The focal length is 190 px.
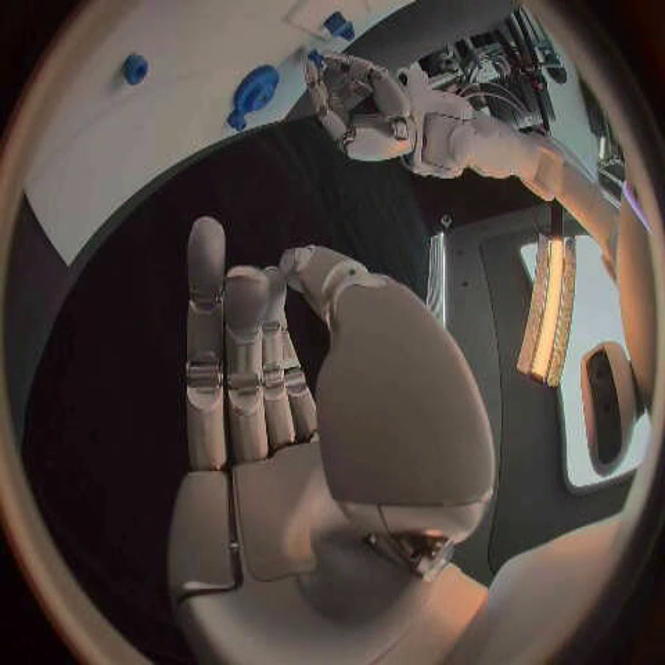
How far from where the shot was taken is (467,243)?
1.891 metres
